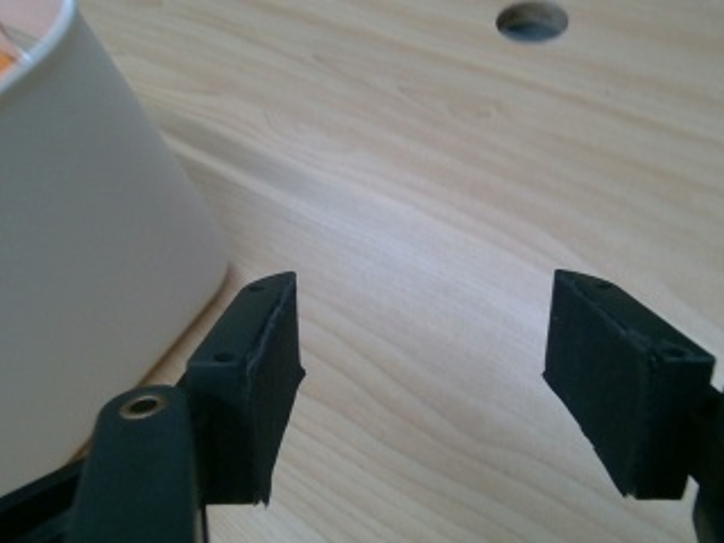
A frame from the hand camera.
closer to camera (the point at x=666, y=299 vs the point at x=408, y=39) ... The point at x=666, y=299.
the point at x=709, y=105 observed depth ... 28.1 centimeters.
depth of the point at x=229, y=152 ... 32.5 centimeters.
the point at x=227, y=412 depth ... 6.8 centimeters.
the point at x=46, y=229 z-depth ... 16.7 centimeters.
